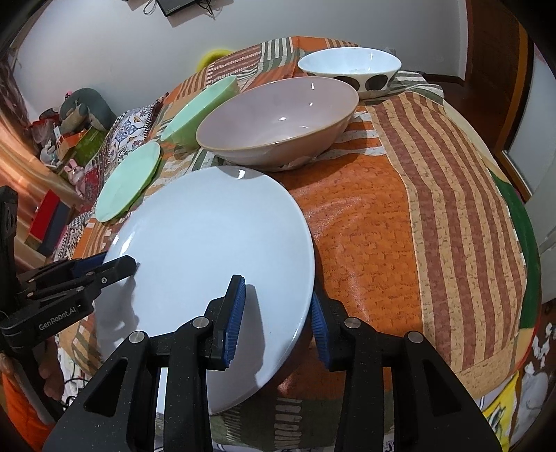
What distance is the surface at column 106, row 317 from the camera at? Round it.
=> Close to 14 cm.
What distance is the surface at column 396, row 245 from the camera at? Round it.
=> Close to 12 cm.
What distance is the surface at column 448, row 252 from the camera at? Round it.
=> Close to 11 cm.
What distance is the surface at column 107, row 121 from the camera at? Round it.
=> Close to 108 cm.
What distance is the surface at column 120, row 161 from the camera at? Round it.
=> Close to 54 cm.
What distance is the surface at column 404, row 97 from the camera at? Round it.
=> Close to 18 cm.
